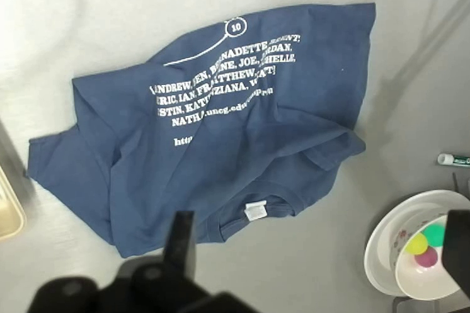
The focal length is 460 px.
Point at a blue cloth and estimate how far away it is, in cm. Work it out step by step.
Position in the image: (210, 133)
Endpoints: (53, 193), (366, 78)
Size in the image = √((366 - 53)² + (193 - 78)²) = 333 px
Real size ≈ 49.1 cm
Depth = focal length × real size / size in the image = 460 × 49.1 / 333 = 67.8 cm
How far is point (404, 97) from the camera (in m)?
0.733
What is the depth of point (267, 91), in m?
0.673
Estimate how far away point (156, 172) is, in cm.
64.6
